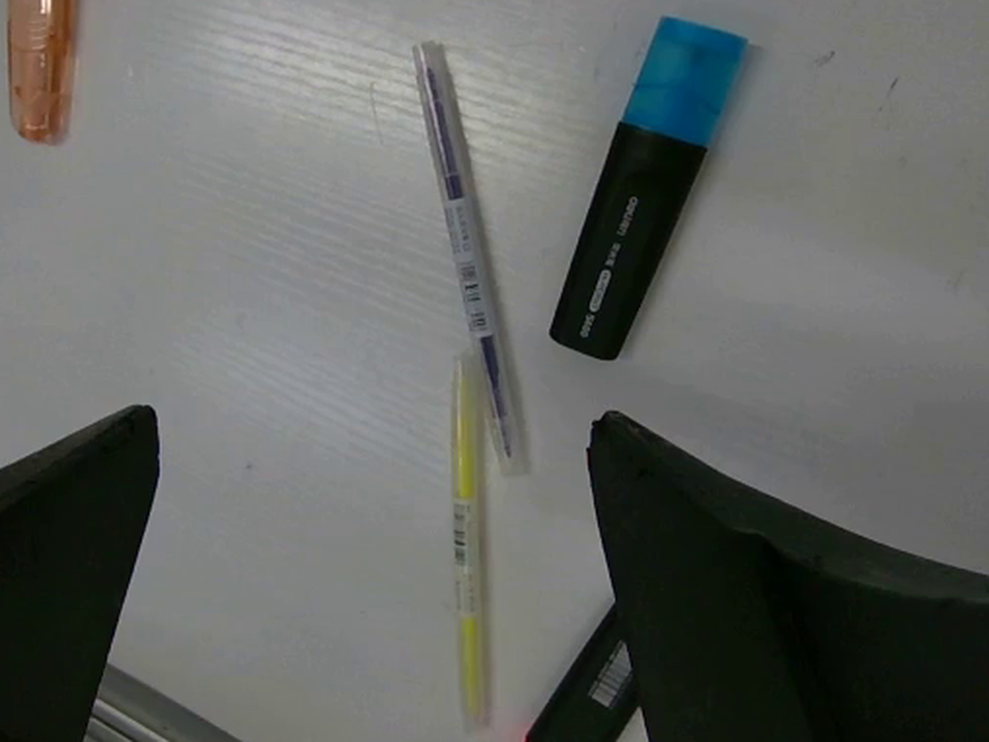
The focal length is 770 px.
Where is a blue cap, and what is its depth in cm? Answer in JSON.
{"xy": [692, 61], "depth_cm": 22.0}
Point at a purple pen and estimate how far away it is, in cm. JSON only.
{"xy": [450, 152], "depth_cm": 26.0}
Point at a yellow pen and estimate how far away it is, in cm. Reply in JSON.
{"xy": [468, 390], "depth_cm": 27.9}
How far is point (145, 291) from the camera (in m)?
0.322
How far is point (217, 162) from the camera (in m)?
0.298
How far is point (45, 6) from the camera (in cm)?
29.9
